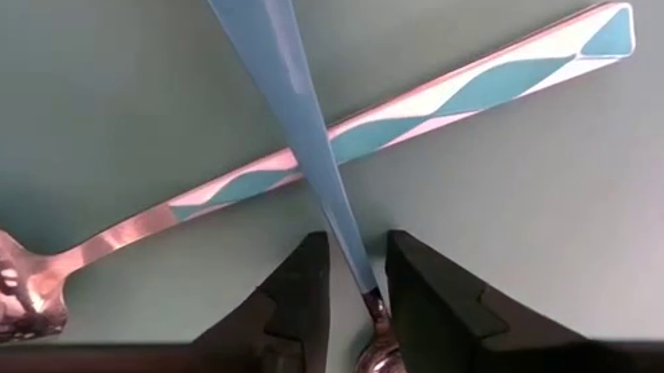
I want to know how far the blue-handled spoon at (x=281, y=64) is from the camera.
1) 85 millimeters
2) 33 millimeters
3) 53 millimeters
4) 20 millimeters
1
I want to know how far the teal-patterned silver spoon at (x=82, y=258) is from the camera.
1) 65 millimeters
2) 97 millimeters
2
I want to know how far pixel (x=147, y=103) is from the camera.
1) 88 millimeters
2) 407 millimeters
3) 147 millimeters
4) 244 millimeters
1
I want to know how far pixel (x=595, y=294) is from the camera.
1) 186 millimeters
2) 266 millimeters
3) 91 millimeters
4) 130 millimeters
4
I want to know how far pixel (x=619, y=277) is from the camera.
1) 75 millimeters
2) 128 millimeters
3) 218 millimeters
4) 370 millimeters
2
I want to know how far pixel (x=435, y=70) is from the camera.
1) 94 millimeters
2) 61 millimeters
1
